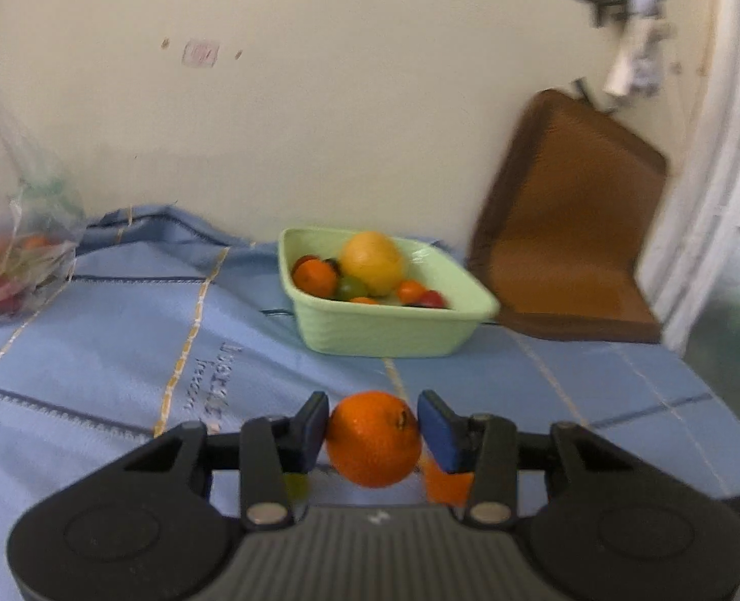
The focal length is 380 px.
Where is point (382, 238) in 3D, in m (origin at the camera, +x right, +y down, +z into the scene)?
(0.012, -0.060, 0.364)

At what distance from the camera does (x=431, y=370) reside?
0.955 feet

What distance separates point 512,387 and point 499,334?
8.7 cm

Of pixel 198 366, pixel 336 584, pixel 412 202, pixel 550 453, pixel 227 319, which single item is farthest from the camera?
pixel 412 202

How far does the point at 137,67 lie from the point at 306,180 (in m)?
0.22

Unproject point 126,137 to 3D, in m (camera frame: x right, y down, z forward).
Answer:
(-0.248, -0.167, 0.300)

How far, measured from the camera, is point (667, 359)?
403 millimetres

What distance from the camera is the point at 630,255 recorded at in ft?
1.77

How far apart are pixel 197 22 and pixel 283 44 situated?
9.1 centimetres

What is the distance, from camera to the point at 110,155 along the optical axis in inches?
11.93

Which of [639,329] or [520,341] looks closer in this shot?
[520,341]

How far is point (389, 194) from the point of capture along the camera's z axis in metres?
0.41

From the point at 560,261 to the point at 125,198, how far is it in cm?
55.6

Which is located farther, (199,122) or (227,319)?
(199,122)

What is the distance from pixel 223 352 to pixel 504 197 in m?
0.35

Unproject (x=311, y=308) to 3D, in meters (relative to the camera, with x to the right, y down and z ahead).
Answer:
(-0.039, 0.005, 0.252)

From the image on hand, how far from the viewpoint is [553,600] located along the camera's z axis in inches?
1.35

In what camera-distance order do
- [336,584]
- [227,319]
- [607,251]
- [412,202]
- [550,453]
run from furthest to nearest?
1. [607,251]
2. [412,202]
3. [227,319]
4. [550,453]
5. [336,584]

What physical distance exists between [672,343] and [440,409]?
2.069 ft

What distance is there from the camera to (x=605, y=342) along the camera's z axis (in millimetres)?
402

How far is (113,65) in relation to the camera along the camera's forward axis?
0.25m

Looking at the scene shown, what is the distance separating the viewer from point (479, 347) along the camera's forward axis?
0.34m

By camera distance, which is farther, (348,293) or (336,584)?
(348,293)
